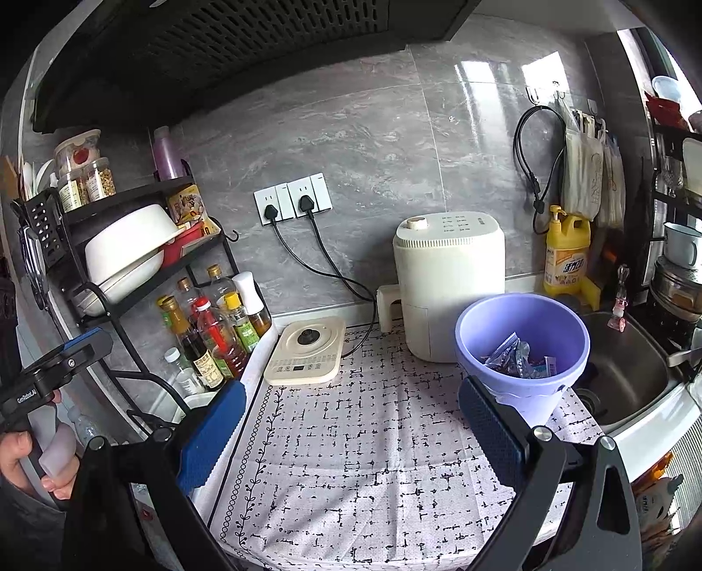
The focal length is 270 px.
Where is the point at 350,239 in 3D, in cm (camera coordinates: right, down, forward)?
(-0.1, -14.6, 62.6)

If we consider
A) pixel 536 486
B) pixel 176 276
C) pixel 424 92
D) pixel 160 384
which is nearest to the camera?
pixel 536 486

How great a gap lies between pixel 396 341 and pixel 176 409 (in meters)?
0.558

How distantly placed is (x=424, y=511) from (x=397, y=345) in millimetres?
371

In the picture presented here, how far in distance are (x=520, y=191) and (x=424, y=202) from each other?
0.253 m

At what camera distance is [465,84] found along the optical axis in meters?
0.417

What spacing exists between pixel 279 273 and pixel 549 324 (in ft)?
2.004

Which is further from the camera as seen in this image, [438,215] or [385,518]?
[438,215]

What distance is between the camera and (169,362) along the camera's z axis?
1.679ft

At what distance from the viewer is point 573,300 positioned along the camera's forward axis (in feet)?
1.702

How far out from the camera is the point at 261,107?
0.477m

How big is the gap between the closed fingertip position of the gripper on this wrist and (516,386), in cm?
20.9

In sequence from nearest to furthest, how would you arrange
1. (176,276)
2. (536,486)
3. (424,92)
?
(536,486) < (424,92) < (176,276)

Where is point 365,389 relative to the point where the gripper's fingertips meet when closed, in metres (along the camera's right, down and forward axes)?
(0.027, 0.134, 0.372)

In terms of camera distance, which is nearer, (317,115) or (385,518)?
(385,518)

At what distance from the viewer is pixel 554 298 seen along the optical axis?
0.555m

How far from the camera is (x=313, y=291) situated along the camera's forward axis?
2.297 feet

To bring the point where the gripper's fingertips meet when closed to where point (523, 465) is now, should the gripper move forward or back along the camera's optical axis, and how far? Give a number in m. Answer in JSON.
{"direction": "back", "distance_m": 0.073}

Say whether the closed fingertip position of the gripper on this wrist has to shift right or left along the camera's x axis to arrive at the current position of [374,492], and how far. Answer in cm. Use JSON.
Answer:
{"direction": "right", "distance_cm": 3.2}

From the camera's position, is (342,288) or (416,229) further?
(342,288)

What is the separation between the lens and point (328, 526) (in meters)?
0.273

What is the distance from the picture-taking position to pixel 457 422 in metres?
0.382

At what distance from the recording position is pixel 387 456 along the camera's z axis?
1.177ft

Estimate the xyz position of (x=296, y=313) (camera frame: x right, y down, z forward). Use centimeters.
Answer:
(-15.0, 3.3, 73.2)

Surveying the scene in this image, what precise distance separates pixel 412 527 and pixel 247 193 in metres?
0.721

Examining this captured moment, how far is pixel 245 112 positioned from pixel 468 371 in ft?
2.222

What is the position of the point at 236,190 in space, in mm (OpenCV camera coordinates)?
(-278, -269, 578)
